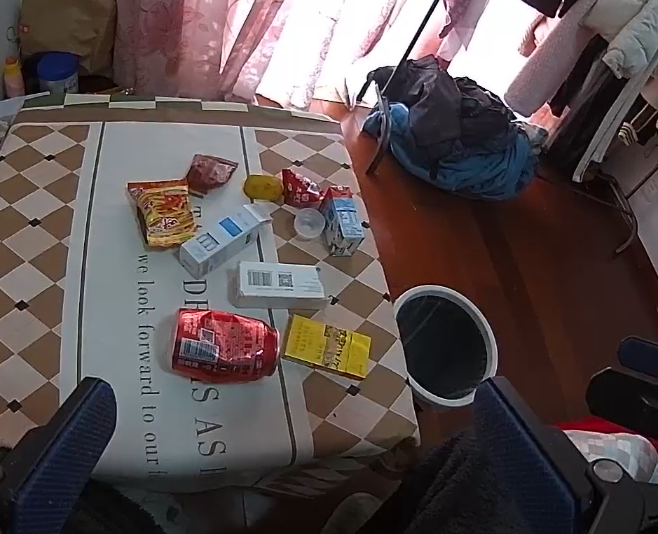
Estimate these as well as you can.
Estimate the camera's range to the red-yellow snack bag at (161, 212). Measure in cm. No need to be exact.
The depth is 51 cm.
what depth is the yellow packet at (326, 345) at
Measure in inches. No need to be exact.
I'd estimate 20 in.
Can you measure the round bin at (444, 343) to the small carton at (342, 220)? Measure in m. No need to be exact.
The distance is about 0.50 m.
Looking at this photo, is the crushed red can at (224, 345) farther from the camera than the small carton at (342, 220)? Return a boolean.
false
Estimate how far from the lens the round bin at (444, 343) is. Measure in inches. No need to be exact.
Depth: 37 in.
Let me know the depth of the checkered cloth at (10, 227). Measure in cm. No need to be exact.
Around 44 cm.
